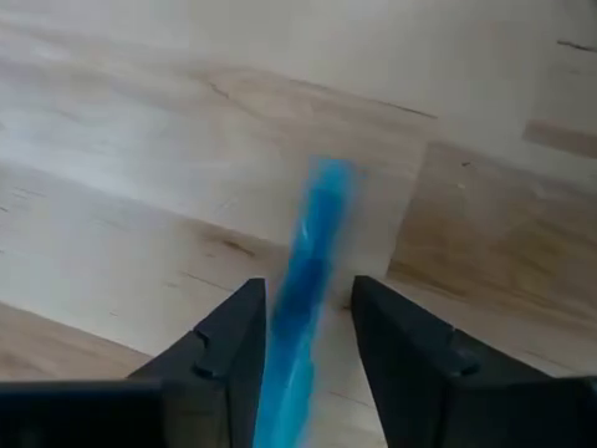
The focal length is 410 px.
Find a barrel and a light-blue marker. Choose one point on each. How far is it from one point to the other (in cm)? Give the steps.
Barrel: at (300, 293), depth ≈ 10.6 cm
Light-blue marker: at (322, 213), depth ≈ 10.3 cm
Gap in the image plane ≈ 2.1 cm
Depth gap = 10.6 - 10.3 = 0.3 cm
Straight-line distance = sqrt(gap in the image plane^2 + depth gap^2) = sqrt(2.1^2 + 0.3^2) = 2.1 cm
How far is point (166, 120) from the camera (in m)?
0.105
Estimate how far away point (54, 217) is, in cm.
11.2
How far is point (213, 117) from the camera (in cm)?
10.3
